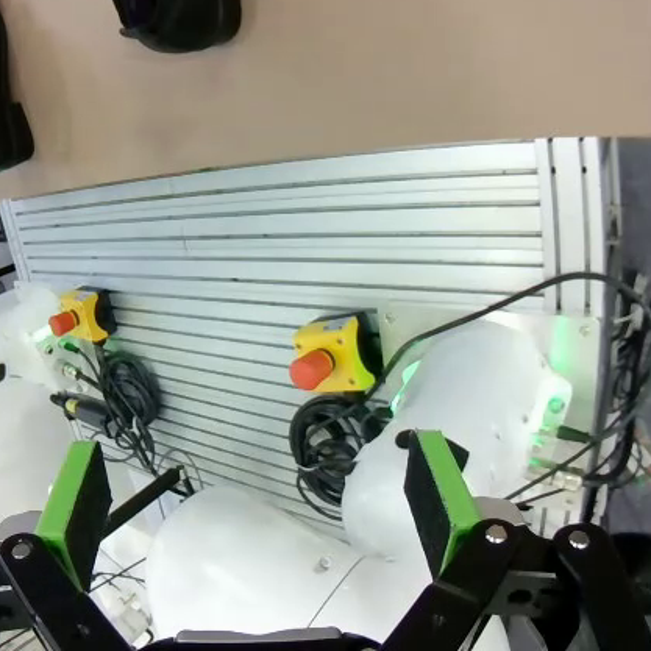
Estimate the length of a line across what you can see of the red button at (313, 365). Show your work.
True size ≈ 4.9 cm
Endpoints: (295, 384), (327, 352)
Size in pixels = √((327 - 295)² + (384 - 352)²) = 45 px
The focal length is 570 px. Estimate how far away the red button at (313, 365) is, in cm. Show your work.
Depth = focal length × true size / size in pixels = 570 × 4.9 / 45 = 62.1 cm
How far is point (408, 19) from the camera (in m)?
0.362
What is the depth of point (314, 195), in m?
0.629
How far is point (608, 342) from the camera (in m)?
0.480
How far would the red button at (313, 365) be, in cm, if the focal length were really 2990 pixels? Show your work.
Depth = focal length × true size / size in pixels = 2990 × 4.9 / 45 = 325.6 cm
